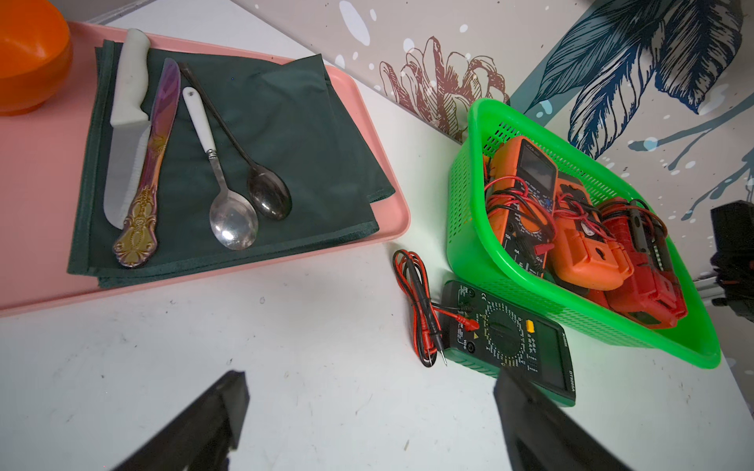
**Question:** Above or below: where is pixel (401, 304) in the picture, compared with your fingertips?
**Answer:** Above.

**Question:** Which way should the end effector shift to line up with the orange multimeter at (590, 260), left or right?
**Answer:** right

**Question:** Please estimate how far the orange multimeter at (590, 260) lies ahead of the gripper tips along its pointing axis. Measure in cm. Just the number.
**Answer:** 19.3

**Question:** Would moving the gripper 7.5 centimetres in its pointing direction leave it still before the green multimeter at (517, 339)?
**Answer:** Yes.

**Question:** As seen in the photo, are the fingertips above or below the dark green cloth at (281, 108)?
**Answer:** Below.

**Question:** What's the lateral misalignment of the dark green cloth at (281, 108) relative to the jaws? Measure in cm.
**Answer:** left by 10.8

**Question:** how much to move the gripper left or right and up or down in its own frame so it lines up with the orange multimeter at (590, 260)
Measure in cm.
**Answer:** right by 25.1, down by 7.8

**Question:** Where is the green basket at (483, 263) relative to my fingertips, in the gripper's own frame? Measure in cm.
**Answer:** right by 11.5, down by 6.5, forward by 16.8

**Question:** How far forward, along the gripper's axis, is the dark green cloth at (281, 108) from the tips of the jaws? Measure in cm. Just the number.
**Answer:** 28.2

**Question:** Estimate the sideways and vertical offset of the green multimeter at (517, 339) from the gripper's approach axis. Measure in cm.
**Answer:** right by 15.7, down by 14.1

